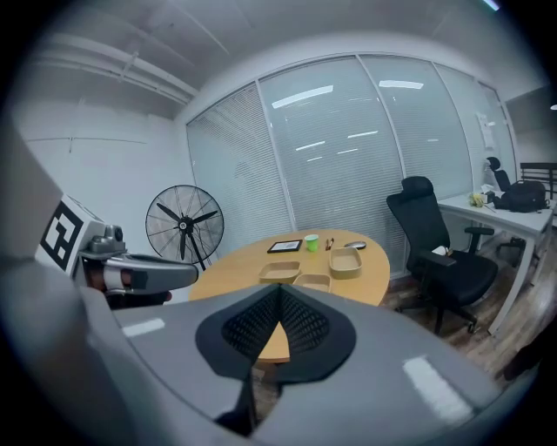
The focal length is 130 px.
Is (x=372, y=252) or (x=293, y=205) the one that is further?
(x=293, y=205)

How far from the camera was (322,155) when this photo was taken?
3.443ft

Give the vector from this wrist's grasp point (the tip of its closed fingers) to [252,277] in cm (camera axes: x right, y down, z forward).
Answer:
(-12.1, 21.2, 46.6)

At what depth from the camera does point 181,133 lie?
132.8 centimetres

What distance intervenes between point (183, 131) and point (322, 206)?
201.9 centimetres

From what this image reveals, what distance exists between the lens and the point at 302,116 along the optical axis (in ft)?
3.305

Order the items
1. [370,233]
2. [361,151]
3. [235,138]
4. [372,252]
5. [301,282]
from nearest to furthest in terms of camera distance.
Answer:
1. [301,282]
2. [372,252]
3. [361,151]
4. [370,233]
5. [235,138]

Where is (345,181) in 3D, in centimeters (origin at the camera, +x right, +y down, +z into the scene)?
(55.8, -33.4, 104.6)

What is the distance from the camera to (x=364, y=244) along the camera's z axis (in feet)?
1.852

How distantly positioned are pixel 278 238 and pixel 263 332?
995 millimetres

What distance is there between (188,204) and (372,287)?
149.0 cm

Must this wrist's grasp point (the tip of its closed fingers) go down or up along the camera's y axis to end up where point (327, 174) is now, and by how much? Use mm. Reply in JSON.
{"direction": "up", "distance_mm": 450}

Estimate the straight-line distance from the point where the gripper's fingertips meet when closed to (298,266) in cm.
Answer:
47.6

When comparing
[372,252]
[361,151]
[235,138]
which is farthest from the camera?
[235,138]

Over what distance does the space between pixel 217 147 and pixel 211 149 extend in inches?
3.20

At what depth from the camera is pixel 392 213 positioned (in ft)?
3.211

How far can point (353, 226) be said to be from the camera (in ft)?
3.619

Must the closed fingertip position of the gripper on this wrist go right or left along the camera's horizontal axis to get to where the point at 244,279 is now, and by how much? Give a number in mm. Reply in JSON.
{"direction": "left", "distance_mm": 158}

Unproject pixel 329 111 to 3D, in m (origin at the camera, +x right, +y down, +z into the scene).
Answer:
(0.434, -0.963, 0.934)

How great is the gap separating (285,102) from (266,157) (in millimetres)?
583

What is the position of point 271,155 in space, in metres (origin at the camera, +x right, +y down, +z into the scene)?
(-0.081, -0.610, 1.163)

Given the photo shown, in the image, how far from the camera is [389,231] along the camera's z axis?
101.4 centimetres

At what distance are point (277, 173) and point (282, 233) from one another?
1.891 ft

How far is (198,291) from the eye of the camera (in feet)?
1.704

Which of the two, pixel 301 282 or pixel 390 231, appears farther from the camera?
pixel 390 231

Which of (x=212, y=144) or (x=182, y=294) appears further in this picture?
(x=212, y=144)

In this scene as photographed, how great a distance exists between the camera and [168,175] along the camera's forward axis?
1204 mm
